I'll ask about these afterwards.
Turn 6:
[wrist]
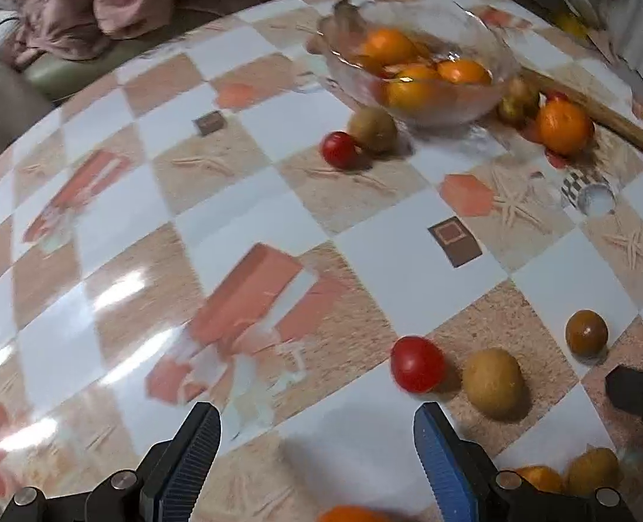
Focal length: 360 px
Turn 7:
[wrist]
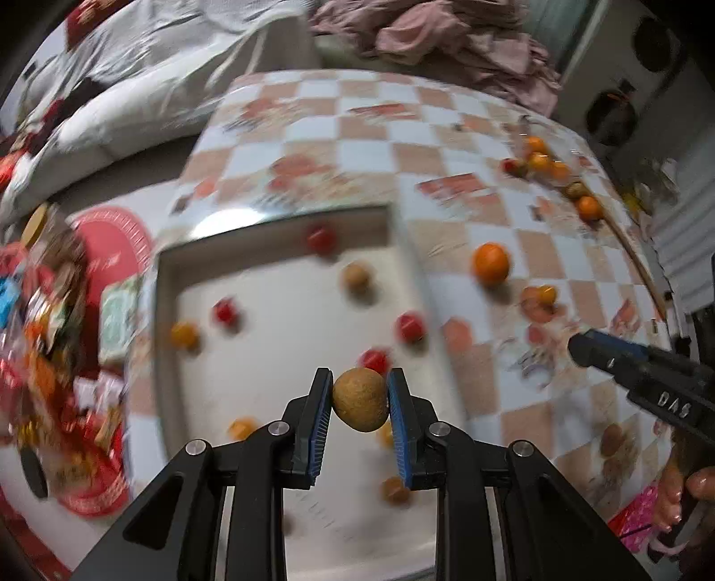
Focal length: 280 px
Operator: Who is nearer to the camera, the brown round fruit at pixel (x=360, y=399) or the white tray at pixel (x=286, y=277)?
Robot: brown round fruit
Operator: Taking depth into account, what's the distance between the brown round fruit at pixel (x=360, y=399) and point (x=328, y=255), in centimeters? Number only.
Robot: 15.9
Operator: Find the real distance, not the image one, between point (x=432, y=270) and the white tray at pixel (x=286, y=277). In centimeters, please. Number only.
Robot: 13.0
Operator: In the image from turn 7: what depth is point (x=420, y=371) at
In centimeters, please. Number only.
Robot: 20.8
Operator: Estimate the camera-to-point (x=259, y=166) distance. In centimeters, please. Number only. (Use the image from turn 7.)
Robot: 27.1
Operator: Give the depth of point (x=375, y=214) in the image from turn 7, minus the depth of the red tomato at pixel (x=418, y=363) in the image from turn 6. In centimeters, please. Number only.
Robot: 9.6
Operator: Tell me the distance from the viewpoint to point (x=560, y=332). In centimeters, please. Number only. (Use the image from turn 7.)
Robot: 23.5
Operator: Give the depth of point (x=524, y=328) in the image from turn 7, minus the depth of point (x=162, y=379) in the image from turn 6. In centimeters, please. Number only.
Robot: 8.1
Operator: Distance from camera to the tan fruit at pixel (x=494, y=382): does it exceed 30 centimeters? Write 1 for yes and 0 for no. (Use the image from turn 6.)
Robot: 0
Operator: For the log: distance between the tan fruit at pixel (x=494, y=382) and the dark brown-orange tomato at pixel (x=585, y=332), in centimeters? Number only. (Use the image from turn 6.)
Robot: 5.6
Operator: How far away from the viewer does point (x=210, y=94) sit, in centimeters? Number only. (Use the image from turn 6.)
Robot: 25.1
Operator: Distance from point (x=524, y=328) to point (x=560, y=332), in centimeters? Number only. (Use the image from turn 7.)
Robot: 5.5
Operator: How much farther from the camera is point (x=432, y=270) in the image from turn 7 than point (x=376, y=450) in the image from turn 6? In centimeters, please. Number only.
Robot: 11.2
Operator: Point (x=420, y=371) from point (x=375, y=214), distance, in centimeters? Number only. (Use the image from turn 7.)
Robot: 13.5
